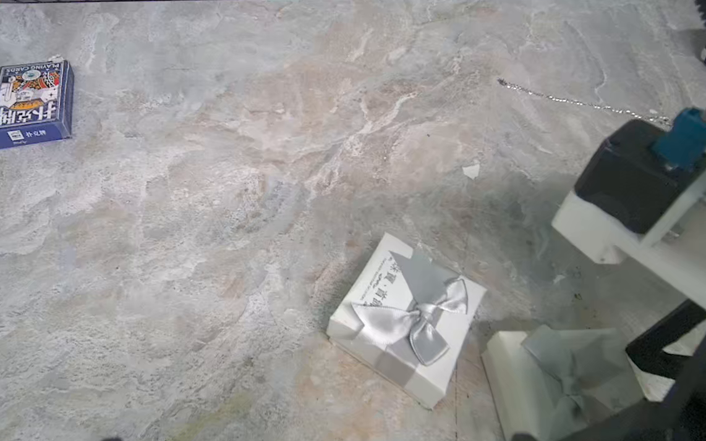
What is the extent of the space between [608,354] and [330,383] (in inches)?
6.36

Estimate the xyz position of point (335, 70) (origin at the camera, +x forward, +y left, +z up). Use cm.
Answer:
(44.6, 2.1, 15.1)

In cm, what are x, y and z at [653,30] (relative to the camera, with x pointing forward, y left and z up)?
(58.4, -39.2, 23.5)

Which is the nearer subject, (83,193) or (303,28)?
(83,193)

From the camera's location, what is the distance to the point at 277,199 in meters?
0.34

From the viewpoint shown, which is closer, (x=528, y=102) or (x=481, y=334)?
(x=481, y=334)

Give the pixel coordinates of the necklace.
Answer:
(578, 102)

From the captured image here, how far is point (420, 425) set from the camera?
0.835 feet

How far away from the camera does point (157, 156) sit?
1.128ft

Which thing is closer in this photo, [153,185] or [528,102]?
[153,185]

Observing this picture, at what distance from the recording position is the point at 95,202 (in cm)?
31.0

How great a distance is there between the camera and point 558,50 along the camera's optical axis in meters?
0.53

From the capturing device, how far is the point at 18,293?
0.26 m

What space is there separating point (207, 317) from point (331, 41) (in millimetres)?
336

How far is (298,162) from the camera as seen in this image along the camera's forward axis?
14.23 inches

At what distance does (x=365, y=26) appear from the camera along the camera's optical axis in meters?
0.50

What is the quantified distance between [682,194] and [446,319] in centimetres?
13.1

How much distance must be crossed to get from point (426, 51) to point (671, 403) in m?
0.41
